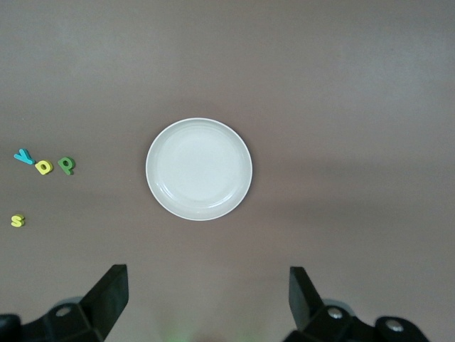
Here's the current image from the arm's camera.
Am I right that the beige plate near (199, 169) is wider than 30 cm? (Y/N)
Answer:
N
